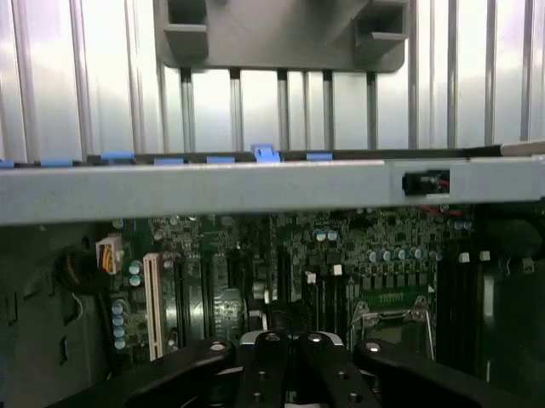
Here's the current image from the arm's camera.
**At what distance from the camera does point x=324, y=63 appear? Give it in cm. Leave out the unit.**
28.3

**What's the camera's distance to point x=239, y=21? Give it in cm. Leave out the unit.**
26.9

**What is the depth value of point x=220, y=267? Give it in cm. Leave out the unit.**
26.6

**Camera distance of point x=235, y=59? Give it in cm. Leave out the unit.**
27.1

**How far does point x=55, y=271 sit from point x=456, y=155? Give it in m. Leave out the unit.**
0.316

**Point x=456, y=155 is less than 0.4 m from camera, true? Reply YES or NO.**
YES

